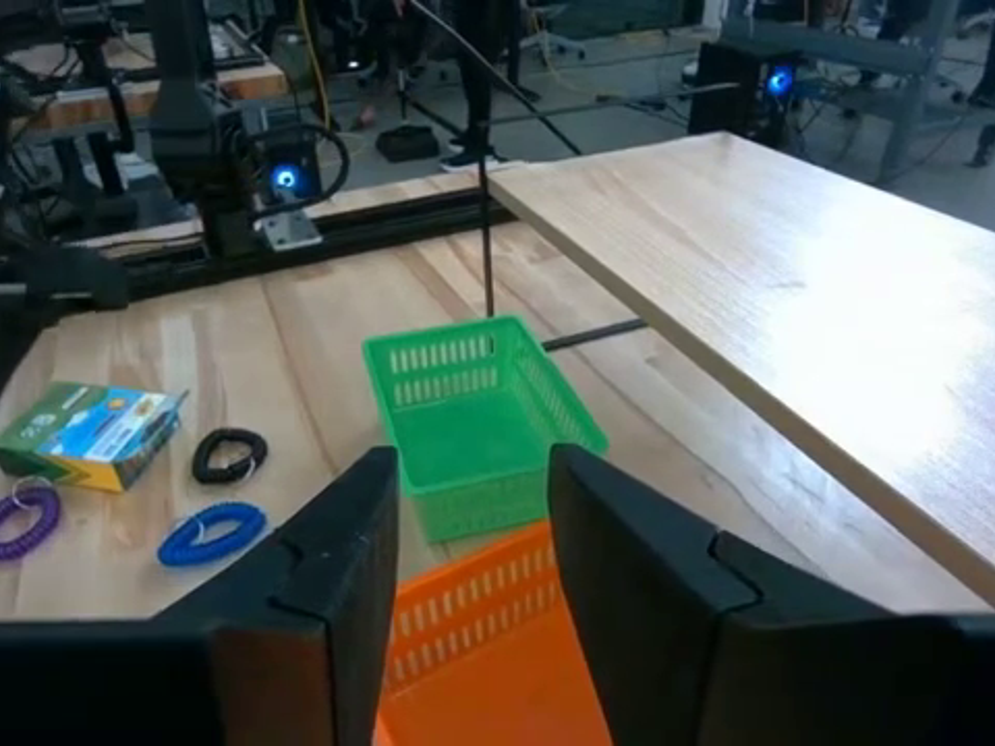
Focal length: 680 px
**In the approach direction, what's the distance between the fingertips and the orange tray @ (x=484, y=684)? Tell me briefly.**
142 mm in the pointing direction.

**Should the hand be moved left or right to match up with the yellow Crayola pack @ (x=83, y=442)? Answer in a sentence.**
That's left.

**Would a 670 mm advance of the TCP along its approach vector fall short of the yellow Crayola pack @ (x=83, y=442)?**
no

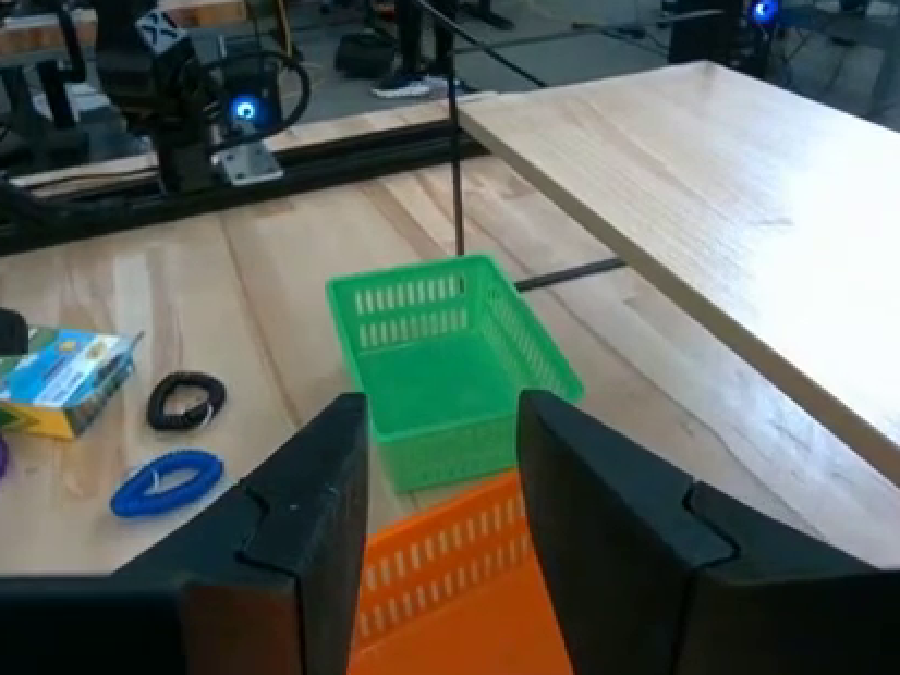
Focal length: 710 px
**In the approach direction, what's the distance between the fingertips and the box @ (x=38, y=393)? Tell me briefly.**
288 mm in the pointing direction.

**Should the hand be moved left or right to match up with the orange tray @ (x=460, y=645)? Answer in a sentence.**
That's right.

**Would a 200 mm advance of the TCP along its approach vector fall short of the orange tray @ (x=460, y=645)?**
no

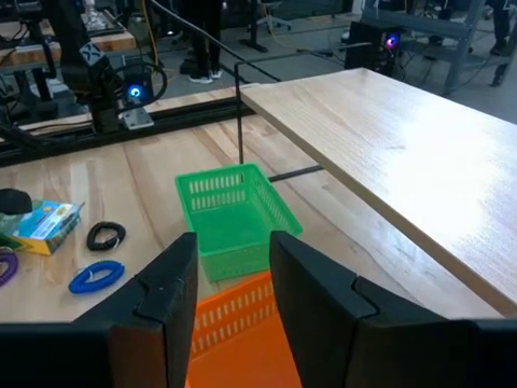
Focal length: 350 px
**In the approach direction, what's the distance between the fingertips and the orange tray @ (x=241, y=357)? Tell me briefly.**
141 mm in the pointing direction.

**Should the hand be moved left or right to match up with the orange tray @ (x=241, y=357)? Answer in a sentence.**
That's right.

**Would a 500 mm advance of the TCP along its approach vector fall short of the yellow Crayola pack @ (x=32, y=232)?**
no

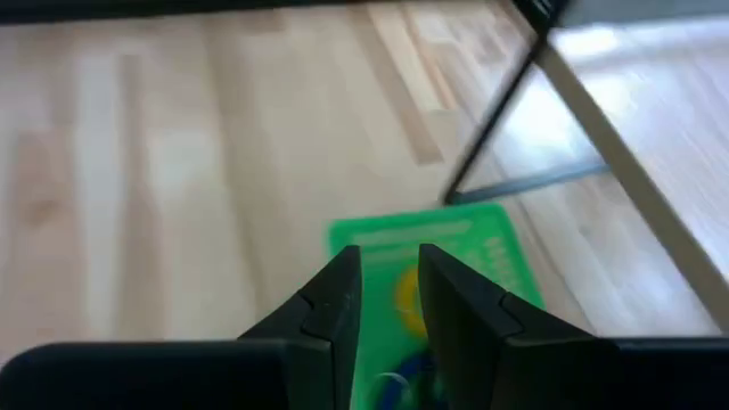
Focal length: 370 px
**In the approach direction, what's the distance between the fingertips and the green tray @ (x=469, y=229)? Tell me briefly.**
123 mm in the pointing direction.

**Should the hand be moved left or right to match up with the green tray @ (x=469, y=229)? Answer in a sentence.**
That's right.

